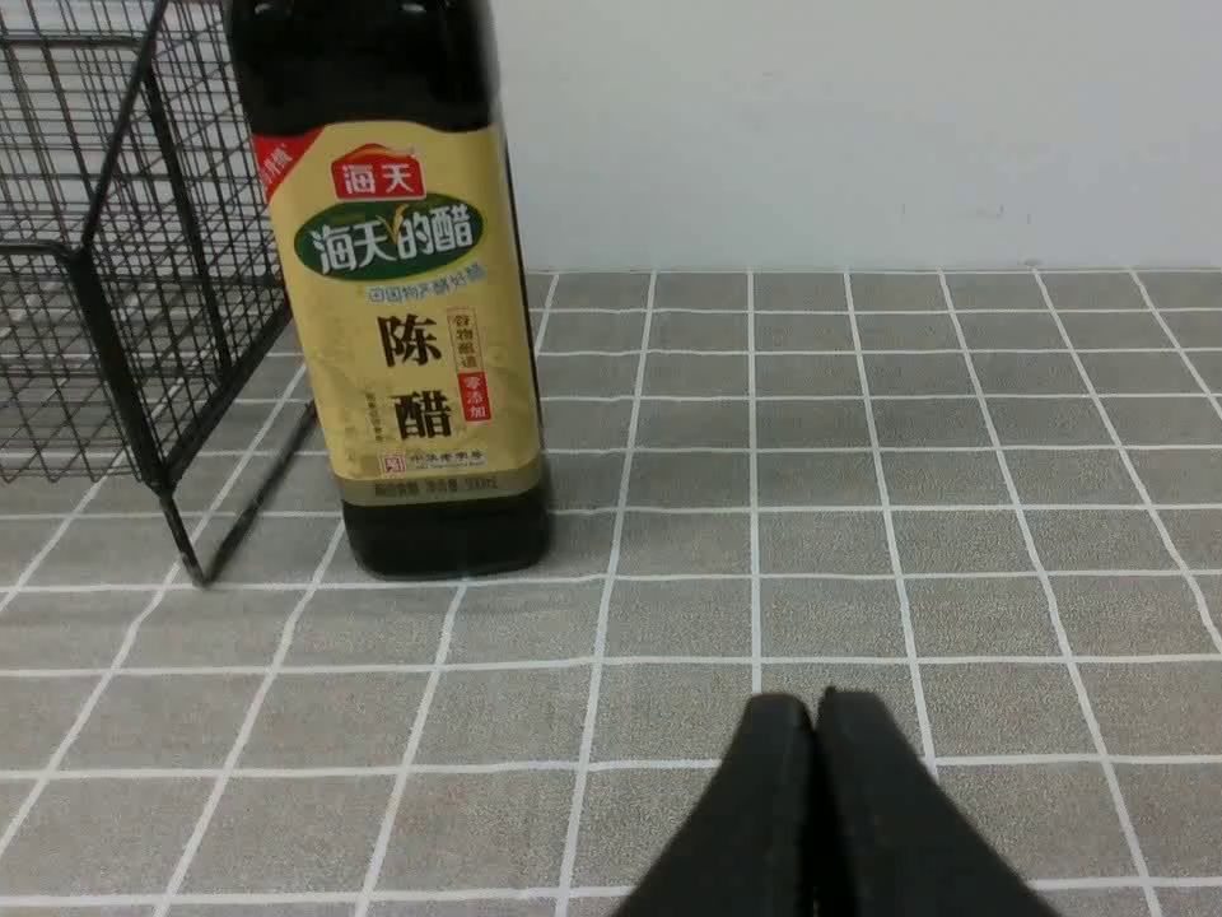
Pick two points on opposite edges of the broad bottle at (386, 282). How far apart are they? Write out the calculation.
Physical span: about 6.3 cm
Endpoints: (290, 295), (521, 265)
Span in pixels = sqrt((521 - 290)^2 + (295 - 265)^2) = 233 px
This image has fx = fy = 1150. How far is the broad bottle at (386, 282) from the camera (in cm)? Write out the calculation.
Distance from the camera = focal length * physical span / span in pixels = 1150 * 6.3 / 233 = 31.1 cm
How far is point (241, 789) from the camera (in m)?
0.32
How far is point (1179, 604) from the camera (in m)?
0.39
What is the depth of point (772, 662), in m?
0.36
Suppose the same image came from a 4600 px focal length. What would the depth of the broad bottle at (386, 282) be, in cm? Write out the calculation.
Distance from the camera = focal length * physical span / span in pixels = 4600 * 6.3 / 233 = 124.4 cm
